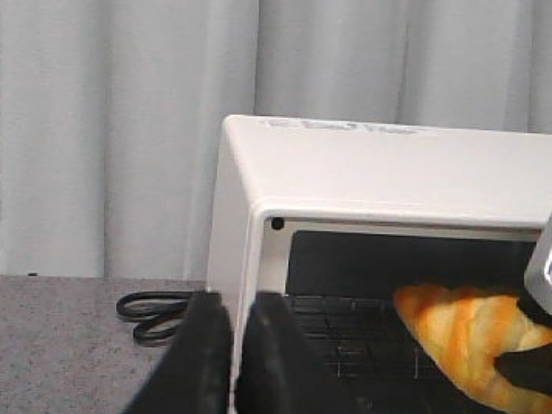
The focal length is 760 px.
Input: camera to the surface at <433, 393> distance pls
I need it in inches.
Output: approximately 22.9 in
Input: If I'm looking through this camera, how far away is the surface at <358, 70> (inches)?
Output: approximately 29.1 in
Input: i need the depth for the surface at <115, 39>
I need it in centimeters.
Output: approximately 69.5 cm
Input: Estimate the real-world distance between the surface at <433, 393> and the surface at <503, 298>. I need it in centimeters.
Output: approximately 10.1 cm
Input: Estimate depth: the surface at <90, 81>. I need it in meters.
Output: approximately 0.694 m
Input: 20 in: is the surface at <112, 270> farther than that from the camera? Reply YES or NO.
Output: YES
